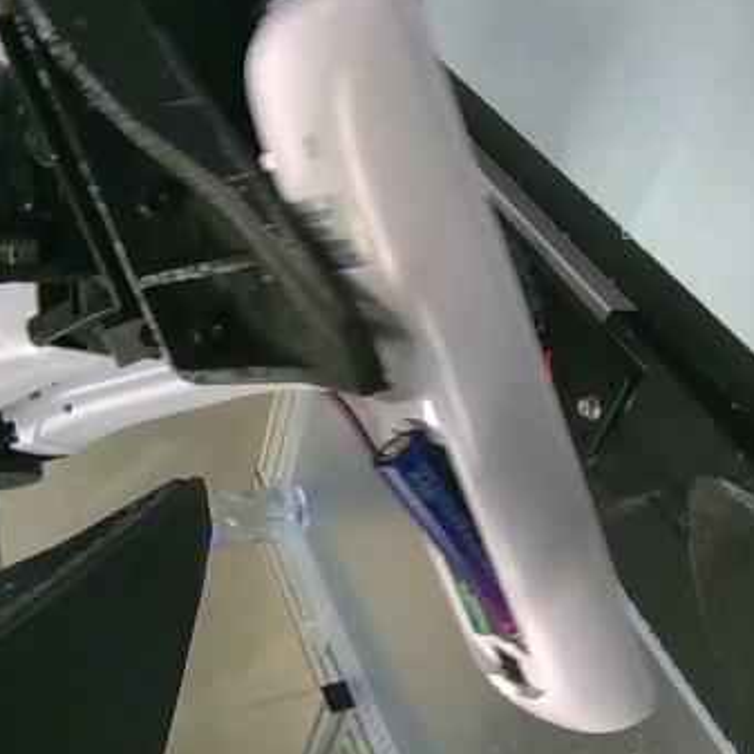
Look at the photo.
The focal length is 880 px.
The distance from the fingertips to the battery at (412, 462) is 0.7cm.
